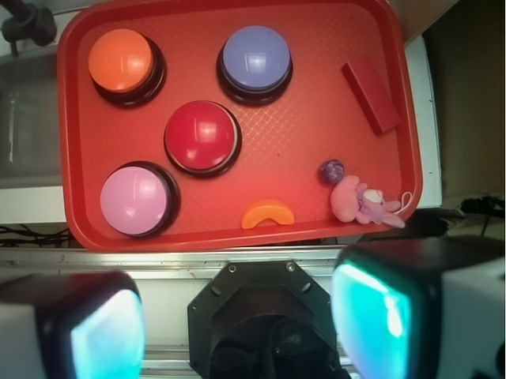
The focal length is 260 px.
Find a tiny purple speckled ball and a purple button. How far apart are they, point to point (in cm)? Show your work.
Tiny purple speckled ball: at (331, 170), depth ≈ 27.8 cm
Purple button: at (254, 57), depth ≈ 26.9 cm
Gap in the image plane ≈ 14.5 cm
Depth gap = 27.8 − 26.9 = 0.9 cm
Total distance = √(gap in the image plane² + depth gap²) = √(14.5² + 0.9²) = 14.5 cm
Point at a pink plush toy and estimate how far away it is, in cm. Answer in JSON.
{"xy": [360, 202], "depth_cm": 27.6}
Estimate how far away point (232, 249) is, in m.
0.29
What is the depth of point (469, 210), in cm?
27.8
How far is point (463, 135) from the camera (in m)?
0.28
